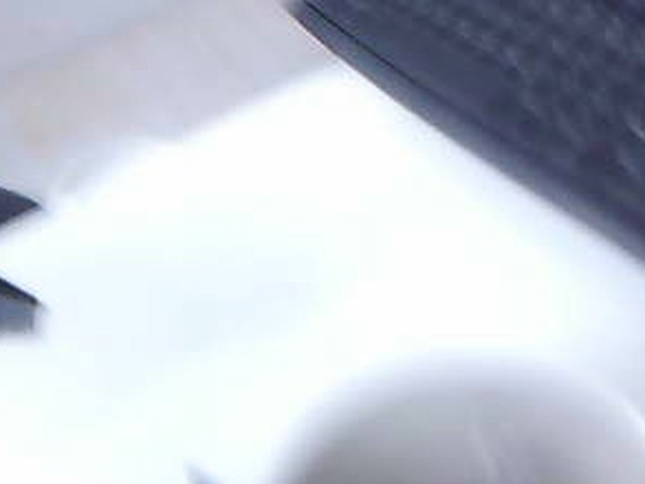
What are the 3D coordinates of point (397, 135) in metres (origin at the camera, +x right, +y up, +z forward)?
(0.037, 0.053, 0.493)

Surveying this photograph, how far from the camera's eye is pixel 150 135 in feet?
2.07

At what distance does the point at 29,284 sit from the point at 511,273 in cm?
22.3

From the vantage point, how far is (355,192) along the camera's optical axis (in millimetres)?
469

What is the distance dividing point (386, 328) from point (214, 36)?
368 millimetres

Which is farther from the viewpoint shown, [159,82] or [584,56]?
[159,82]

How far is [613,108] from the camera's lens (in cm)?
43.4

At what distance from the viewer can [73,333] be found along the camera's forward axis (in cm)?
44.1

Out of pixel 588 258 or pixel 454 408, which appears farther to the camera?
pixel 588 258

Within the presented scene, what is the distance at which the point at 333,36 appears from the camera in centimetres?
54.7

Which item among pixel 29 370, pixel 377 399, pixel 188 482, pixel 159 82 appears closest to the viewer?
pixel 377 399

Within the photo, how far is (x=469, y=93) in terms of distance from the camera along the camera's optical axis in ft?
1.53

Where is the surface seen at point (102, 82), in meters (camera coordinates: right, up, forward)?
(-0.154, 0.112, 0.691)

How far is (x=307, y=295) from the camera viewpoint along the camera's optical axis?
42.6 centimetres

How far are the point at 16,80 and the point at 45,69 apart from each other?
0.072 feet

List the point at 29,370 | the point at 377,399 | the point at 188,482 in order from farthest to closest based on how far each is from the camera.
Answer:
the point at 29,370 > the point at 188,482 > the point at 377,399

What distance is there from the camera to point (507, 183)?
1.474 feet

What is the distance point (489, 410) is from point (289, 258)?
0.736ft

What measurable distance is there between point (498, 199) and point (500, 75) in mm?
66

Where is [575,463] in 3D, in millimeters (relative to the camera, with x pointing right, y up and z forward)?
(54, -47, 221)

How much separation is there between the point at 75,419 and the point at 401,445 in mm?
206

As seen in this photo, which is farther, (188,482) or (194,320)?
(194,320)

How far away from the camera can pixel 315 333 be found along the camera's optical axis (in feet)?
1.34
